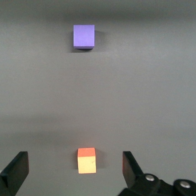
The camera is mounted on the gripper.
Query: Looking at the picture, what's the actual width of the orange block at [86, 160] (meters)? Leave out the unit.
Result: 0.062
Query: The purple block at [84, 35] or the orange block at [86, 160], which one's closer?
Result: purple block
